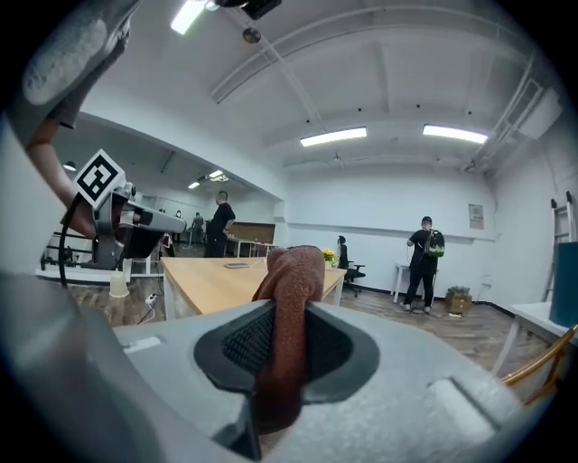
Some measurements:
Query: Estimate depth: point (332, 223). Use cm. Tell me briefly.
Result: I'd say 337 cm.
Query: Estimate depth: point (287, 166). Use cm. Tell me briefly.
Result: I'd say 374 cm.
Query: Estimate depth: point (190, 298). Use cm. Tell me briefly.
Result: I'd say 32 cm.
Query: Estimate depth: point (247, 299). Use cm. Tell me briefly.
Result: I'd say 40 cm.
Query: Estimate depth: point (324, 111). Use cm. Tell me briefly.
Result: I'd say 204 cm.
Query: Estimate depth: point (346, 230). Use cm. Tell me briefly.
Result: I'd say 324 cm.
